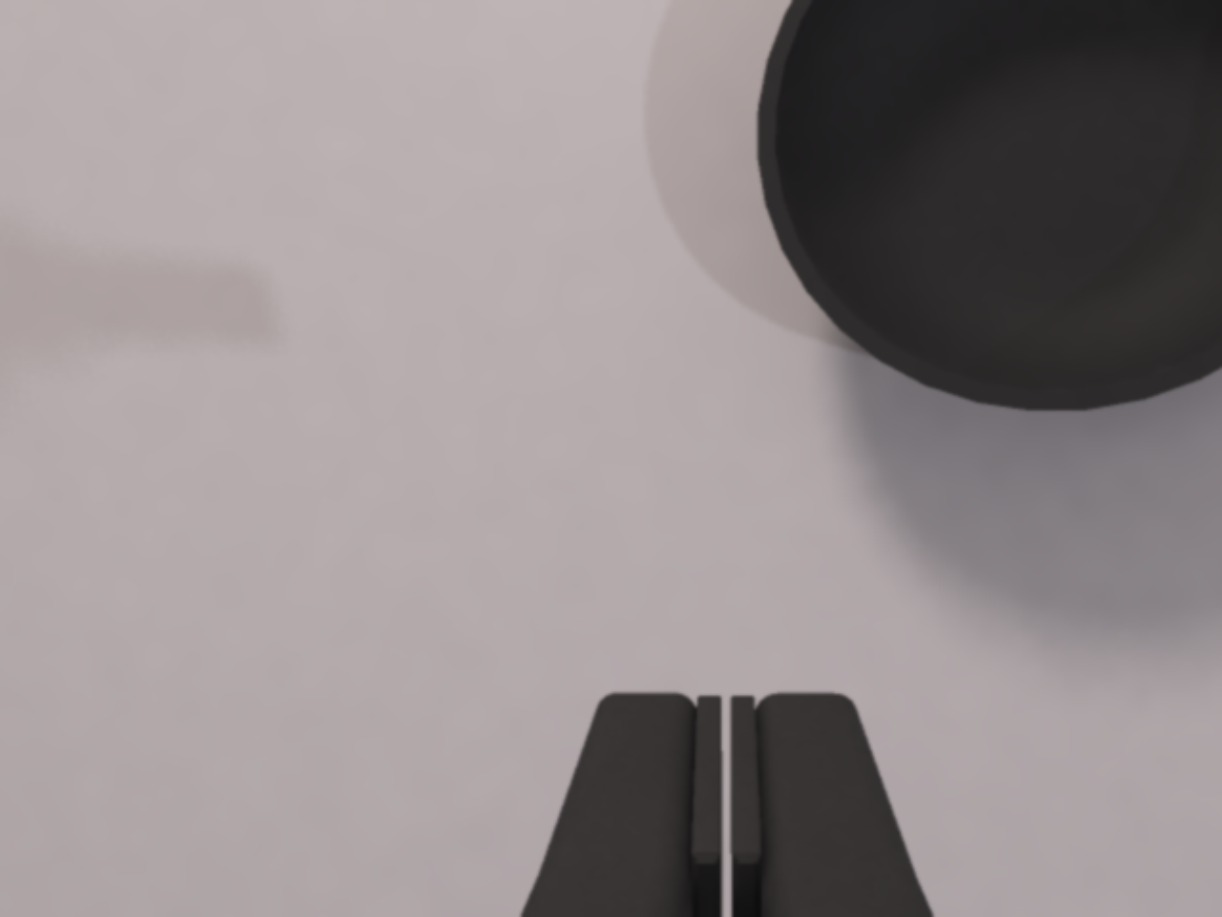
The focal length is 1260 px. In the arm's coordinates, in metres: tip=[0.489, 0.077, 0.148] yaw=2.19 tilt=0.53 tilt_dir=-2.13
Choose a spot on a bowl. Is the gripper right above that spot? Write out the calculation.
Bowl: pixel (1070, 182)
Spot straight below the gripper: (872, 681)
Error right in the picture ≈ 0.034 m
Error up in the picture ≈ 0.082 m
Picture right, in the arm's axes = (cos(yaw), sin(yaw)) = (cos(2.19), sin(2.19)) = (-0.580, 0.814)
Picture up, in the arm's axes = (-sin(yaw), cos(yaw)) = (-0.814, -0.580)
Move = error right × picture right + error up × picture up = 0.034 × (-0.580, 0.814) + 0.082 × (-0.814, -0.580) = (-0.086, -0.020) m
Target = tip + move = (0.489, 0.077) + (-0.086, -0.020) = (0.403, 0.057) m
Length of the move = √((-0.086)² + (-0.020)²) = 0.088 m
Lined up (within 0.02 m)? 0.088 ≥ 0.02, so no
